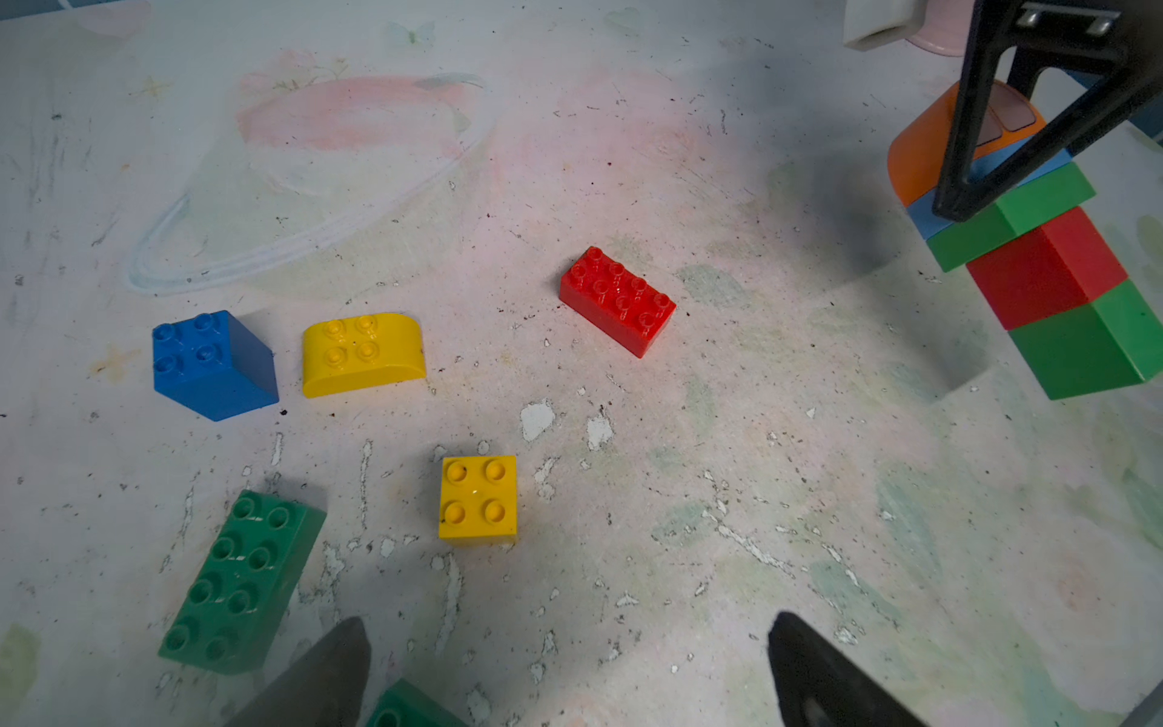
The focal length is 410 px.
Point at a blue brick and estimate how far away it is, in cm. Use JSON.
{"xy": [212, 361], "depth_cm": 18.5}
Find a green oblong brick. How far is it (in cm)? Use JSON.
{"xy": [999, 218], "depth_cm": 17.5}
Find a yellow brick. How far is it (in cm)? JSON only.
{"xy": [361, 352], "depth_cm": 21.3}
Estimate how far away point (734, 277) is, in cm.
27.6
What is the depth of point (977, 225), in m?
0.18
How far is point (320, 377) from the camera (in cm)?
21.1
